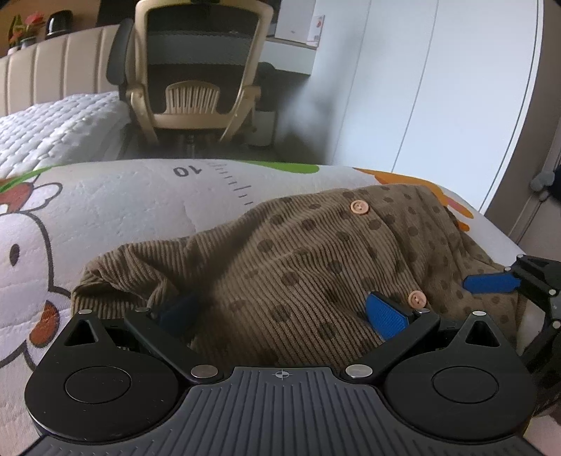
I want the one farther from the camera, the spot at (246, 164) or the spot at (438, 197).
the spot at (438, 197)

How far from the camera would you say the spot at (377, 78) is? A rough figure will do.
33 inches

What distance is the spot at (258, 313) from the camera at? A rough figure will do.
5 inches

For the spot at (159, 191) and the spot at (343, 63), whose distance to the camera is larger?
the spot at (343, 63)

